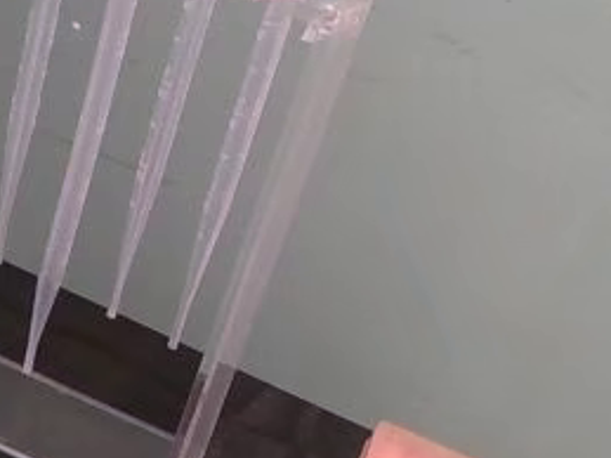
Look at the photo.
- I want to know how far the spot at pixel (569,428) is from the camera. Answer in millimetres. A rough figure will do.
- It's about 750 mm away.
- Can you tell how much farther the camera is from the spot at pixel (550,282) than from the spot at pixel (166,147)? Answer in millimetres. A rough figure will do.
- About 395 mm.
- Is the spot at pixel (513,301) at less than 600 mm from the camera?
- nope
- Give me the depth of the spot at pixel (470,36). Answer in millimetres. A rough figure will do.
- It's 671 mm away.
